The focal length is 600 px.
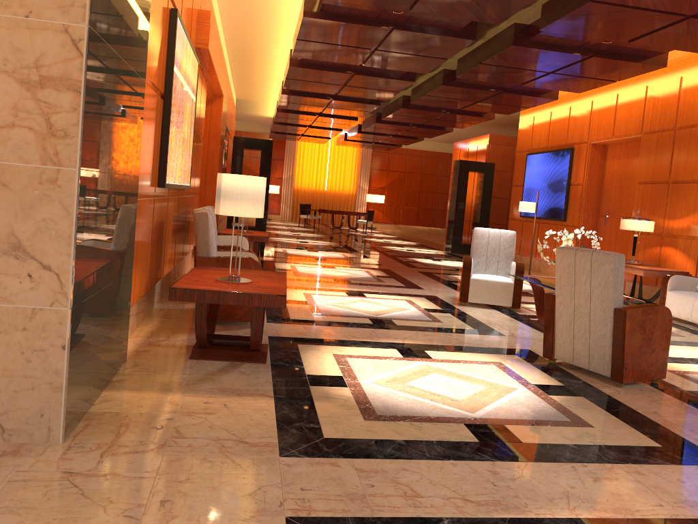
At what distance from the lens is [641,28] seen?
6508mm

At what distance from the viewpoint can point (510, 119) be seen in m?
19.3

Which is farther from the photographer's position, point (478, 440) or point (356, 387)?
point (356, 387)

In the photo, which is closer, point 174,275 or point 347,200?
point 174,275

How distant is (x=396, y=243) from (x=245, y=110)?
28.8 feet

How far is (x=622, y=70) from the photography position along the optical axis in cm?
834

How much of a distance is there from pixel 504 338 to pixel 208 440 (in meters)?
3.58

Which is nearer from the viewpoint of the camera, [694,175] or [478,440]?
[478,440]

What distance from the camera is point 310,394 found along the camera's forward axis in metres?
3.60

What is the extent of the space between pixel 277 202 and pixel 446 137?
7.86m

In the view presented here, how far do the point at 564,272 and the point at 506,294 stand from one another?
108 inches

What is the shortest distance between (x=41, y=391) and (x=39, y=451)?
24 cm

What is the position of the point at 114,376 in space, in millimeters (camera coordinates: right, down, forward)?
(-1394, 824, 3597)

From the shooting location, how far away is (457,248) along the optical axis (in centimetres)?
1616

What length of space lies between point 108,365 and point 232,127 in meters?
15.0

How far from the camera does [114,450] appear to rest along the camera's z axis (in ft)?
8.57

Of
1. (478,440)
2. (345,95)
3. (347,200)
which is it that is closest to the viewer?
(478,440)

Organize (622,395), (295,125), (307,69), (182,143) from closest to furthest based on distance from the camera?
1. (622,395)
2. (182,143)
3. (307,69)
4. (295,125)

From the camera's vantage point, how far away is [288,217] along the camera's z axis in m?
26.8

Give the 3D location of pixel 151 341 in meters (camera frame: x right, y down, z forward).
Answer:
(-1.46, 0.76, 4.46)

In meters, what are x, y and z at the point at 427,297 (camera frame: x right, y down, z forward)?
(1.02, 0.78, 7.84)

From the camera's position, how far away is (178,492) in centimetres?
231

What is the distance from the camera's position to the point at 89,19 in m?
2.52
